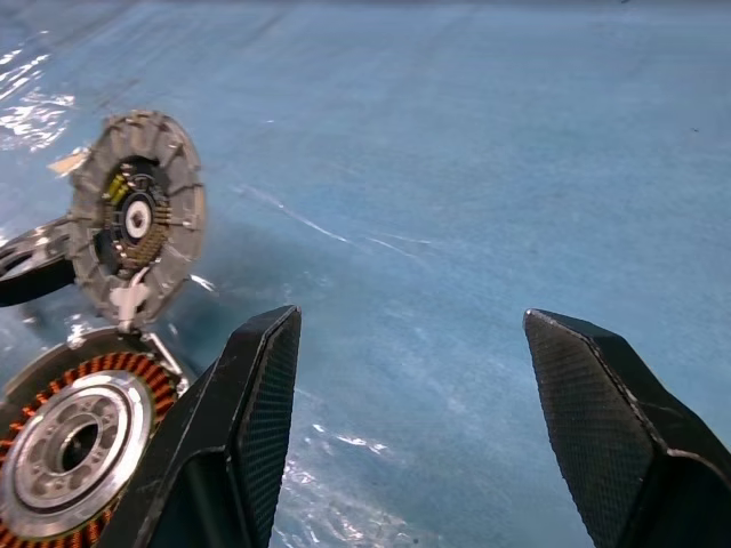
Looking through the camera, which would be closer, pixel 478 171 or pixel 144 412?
pixel 144 412

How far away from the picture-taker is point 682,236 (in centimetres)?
18.8

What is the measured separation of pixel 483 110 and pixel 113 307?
22.6 centimetres

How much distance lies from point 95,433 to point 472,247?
17.4 centimetres

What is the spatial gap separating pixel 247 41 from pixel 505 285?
0.356 metres

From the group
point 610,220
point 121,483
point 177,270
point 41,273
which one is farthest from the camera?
point 41,273

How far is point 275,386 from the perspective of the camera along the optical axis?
0.082m

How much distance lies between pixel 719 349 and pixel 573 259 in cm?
6.0

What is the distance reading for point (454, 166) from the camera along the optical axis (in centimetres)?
24.7

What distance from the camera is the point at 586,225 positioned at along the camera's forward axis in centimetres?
20.3

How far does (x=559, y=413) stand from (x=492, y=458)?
7.6cm

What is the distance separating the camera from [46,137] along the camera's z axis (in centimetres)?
40.8

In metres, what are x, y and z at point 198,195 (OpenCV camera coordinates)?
(-0.060, -0.031, 0.174)

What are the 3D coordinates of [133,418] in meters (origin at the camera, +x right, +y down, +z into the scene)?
(-0.084, 0.053, 0.171)

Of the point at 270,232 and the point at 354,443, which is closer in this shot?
the point at 354,443

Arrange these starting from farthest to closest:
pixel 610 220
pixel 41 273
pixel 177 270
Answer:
pixel 41 273
pixel 610 220
pixel 177 270

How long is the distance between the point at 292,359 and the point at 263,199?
0.625ft

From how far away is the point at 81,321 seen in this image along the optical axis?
24.6cm

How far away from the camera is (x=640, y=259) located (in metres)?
0.187

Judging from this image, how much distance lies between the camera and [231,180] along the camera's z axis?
29.0 cm

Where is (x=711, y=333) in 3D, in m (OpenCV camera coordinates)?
(0.129, 0.020, 0.163)

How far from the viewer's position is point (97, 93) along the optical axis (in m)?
0.439

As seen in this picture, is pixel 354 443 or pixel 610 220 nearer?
pixel 354 443
